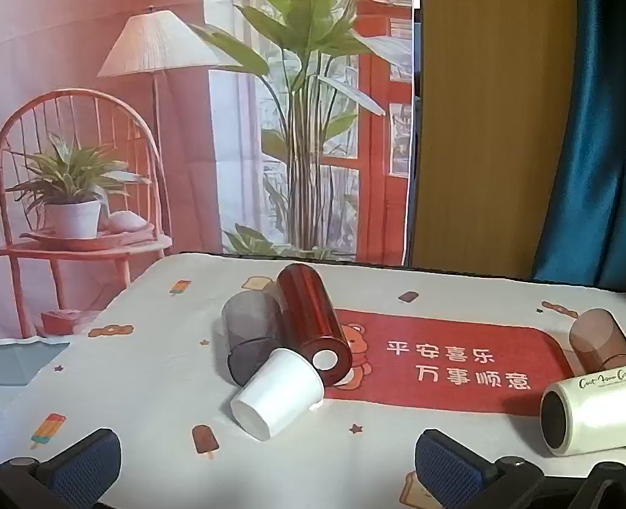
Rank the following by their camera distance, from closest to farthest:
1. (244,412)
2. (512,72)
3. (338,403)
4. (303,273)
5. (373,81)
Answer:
1. (244,412)
2. (338,403)
3. (303,273)
4. (512,72)
5. (373,81)

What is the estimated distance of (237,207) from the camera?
91.3cm

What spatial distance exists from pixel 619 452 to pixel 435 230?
1.920 feet

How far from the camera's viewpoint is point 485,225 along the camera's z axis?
2.598 feet

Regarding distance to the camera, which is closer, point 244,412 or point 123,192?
point 244,412

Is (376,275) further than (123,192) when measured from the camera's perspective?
No

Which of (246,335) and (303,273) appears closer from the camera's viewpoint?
(246,335)

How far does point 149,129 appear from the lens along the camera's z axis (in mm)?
834

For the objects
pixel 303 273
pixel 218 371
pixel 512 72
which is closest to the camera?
pixel 218 371

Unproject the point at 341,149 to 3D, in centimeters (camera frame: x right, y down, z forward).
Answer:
(5.7, -20.3, 86.7)

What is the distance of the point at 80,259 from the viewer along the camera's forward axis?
0.932 meters

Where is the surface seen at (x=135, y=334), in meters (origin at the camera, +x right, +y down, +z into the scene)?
(-0.222, 0.097, 0.536)

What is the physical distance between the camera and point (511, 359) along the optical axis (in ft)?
1.646

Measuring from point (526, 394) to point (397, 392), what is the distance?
0.148m

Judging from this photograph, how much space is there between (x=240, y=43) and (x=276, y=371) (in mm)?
634

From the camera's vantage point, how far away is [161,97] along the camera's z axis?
810 millimetres

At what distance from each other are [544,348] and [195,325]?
45.0 centimetres

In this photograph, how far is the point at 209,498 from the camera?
320 millimetres

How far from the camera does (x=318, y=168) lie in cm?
88.1

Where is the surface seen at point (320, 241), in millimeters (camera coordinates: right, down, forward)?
(16, -26, 942)

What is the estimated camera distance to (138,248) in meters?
0.927

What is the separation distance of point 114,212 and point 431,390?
737 millimetres

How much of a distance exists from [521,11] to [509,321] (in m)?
0.491
